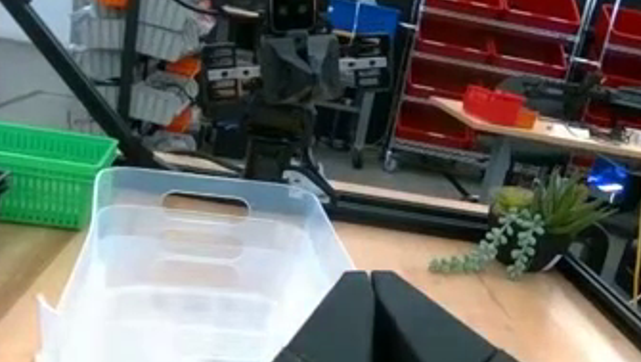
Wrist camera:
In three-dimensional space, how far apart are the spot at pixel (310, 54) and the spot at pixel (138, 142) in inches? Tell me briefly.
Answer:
The distance is about 10.7 inches.
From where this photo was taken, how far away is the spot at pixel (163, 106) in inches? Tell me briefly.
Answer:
About 106.8 inches from the camera.
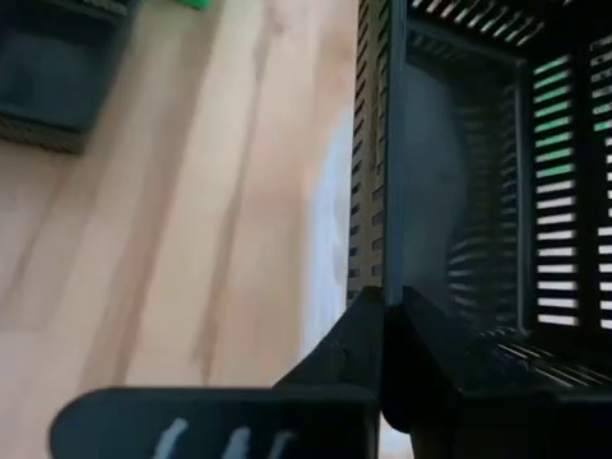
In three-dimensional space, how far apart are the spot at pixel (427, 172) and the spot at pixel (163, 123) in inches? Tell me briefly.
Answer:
The distance is about 8.8 inches.
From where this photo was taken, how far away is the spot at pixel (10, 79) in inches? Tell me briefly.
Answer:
About 11.8 inches from the camera.
